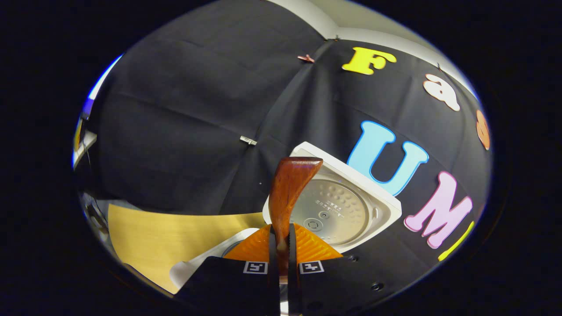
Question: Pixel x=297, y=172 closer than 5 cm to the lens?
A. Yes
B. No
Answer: B. No

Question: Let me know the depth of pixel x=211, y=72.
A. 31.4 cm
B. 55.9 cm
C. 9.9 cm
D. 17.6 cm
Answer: B. 55.9 cm

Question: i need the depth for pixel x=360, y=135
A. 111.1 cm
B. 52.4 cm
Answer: B. 52.4 cm

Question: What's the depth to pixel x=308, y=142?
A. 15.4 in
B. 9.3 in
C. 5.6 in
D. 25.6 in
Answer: D. 25.6 in

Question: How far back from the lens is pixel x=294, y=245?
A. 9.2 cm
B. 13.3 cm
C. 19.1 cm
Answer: A. 9.2 cm

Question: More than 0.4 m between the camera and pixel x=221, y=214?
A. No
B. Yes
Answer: B. Yes

